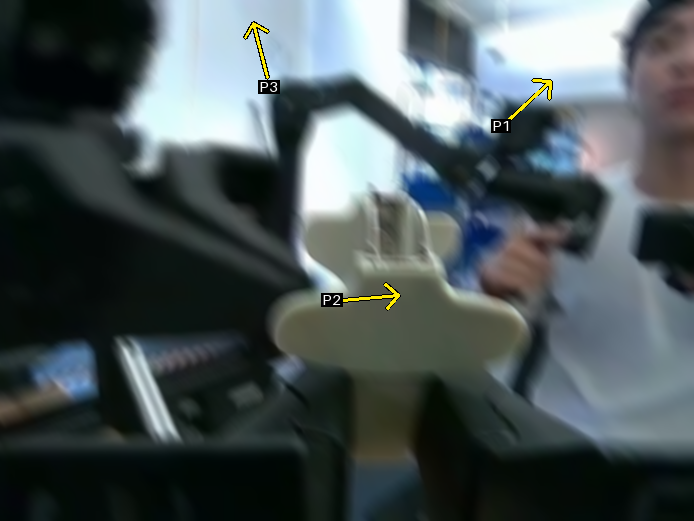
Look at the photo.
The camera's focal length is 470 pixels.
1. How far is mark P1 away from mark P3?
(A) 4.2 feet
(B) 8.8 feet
(B)
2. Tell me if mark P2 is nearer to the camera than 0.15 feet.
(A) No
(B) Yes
(A)
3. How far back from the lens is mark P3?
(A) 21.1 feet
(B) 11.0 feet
(B)
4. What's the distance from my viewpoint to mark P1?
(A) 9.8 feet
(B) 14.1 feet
(B)
